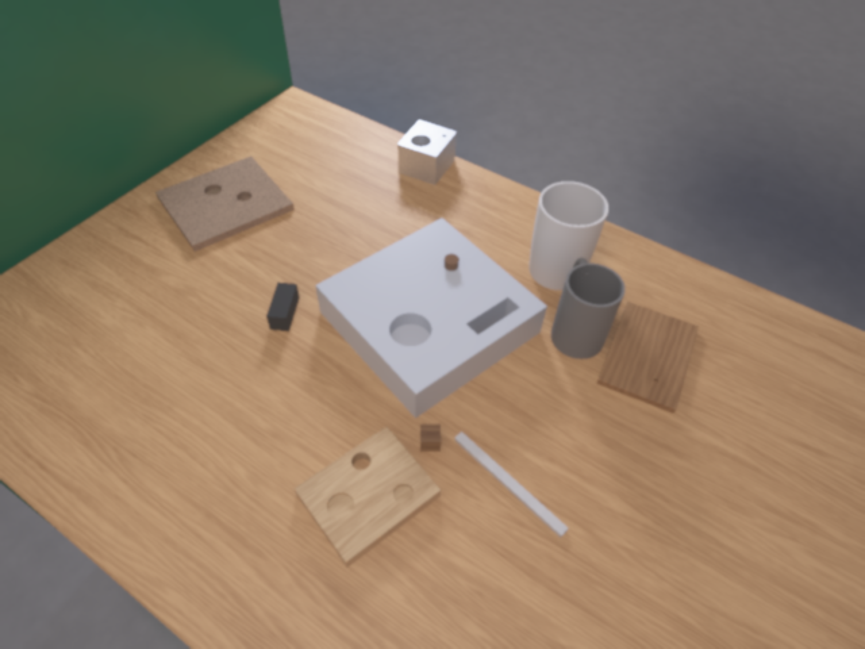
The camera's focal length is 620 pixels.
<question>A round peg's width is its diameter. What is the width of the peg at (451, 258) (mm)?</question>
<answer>18 millimeters</answer>
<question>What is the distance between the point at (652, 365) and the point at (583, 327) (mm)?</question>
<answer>104 millimeters</answer>
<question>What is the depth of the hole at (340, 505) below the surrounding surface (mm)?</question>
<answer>4 millimeters</answer>
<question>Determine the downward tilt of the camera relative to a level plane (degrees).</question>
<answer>51 deg</answer>
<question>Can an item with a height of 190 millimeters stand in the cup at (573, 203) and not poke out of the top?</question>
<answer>no</answer>
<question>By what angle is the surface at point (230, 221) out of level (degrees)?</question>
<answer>1 deg</answer>
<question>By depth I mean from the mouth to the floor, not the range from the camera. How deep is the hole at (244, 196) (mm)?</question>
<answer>10 millimeters</answer>
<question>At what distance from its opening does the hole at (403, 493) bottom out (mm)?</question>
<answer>5 millimeters</answer>
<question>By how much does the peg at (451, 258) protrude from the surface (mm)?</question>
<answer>12 millimeters</answer>
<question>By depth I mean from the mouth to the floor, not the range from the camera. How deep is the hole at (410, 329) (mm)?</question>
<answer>21 millimeters</answer>
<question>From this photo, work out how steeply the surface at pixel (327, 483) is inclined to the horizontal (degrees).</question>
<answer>0 deg</answer>
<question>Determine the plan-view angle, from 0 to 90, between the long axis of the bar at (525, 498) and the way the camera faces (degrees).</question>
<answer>46 deg</answer>
